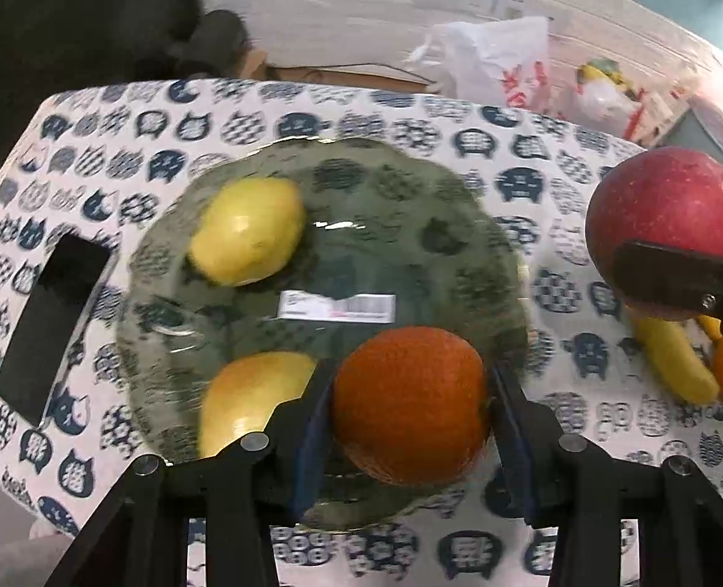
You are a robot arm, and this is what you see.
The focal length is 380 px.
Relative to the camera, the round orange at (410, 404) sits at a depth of 3 in.
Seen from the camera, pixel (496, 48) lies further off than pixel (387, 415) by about 19 in.
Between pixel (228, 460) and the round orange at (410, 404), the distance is 2 in.
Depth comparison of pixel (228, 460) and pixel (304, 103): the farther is pixel (304, 103).
